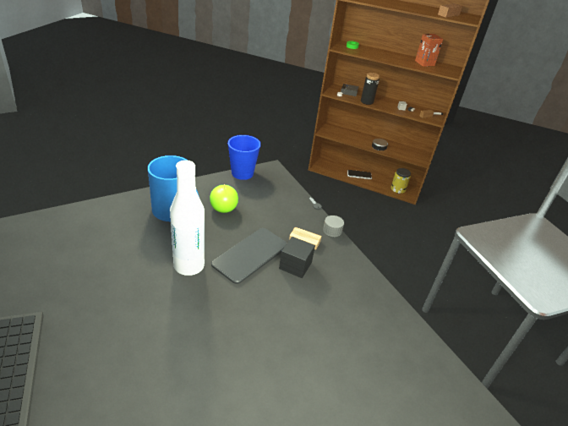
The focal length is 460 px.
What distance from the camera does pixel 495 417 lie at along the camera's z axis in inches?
28.49

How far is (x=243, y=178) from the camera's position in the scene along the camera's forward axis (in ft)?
3.734

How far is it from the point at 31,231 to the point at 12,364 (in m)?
0.332

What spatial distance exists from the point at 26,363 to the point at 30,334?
53 mm

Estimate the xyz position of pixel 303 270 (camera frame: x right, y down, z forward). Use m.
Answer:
(0.037, 0.109, 0.887)

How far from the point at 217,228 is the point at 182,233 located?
184 mm

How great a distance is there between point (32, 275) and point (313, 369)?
0.538 m

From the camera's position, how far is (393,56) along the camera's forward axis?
2385 mm

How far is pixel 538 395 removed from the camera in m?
1.804

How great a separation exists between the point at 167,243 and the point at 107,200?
20.1 centimetres

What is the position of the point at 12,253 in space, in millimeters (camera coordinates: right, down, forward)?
(-529, 78, 869)

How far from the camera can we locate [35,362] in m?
0.691

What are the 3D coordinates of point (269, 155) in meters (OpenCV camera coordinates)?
(-0.096, -0.369, 2.938)

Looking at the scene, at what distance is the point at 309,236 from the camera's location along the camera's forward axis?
97.8 cm

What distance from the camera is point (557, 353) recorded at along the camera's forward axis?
1.967 meters

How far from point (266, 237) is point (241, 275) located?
0.404 feet

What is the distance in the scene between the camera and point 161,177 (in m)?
1.010

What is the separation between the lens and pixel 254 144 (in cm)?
113.6
